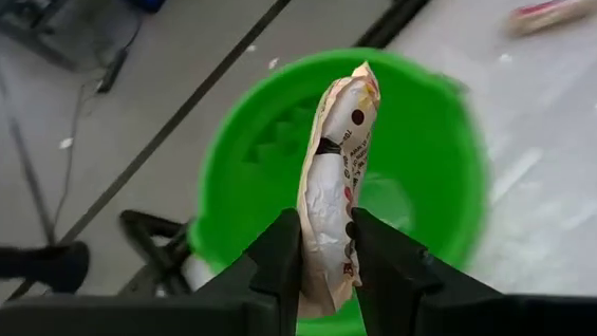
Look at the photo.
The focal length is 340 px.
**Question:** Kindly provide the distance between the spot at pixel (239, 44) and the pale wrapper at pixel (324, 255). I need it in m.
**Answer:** A string stretched from the spot at pixel (239, 44) to the pale wrapper at pixel (324, 255) would measure 1.90 meters.

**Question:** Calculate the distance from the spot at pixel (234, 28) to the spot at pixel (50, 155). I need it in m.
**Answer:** Taking depth into account, the spot at pixel (234, 28) and the spot at pixel (50, 155) are 1.53 meters apart.

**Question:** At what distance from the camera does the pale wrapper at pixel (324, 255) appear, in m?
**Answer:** Looking through the camera, the pale wrapper at pixel (324, 255) is about 0.10 meters away.

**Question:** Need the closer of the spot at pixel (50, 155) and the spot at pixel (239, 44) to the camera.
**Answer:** Comparing how far the spot at pixel (50, 155) and the spot at pixel (239, 44) are from the camera, the nearer is the spot at pixel (239, 44).

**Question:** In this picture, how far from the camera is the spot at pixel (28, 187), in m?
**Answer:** Along the camera's viewing axis, the spot at pixel (28, 187) is 2.24 meters out.

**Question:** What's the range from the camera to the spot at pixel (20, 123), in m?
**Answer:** The scene depth at the spot at pixel (20, 123) is 2.58 meters.

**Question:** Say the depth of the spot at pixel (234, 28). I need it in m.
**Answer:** The camera is separated from the spot at pixel (234, 28) by 1.91 meters.

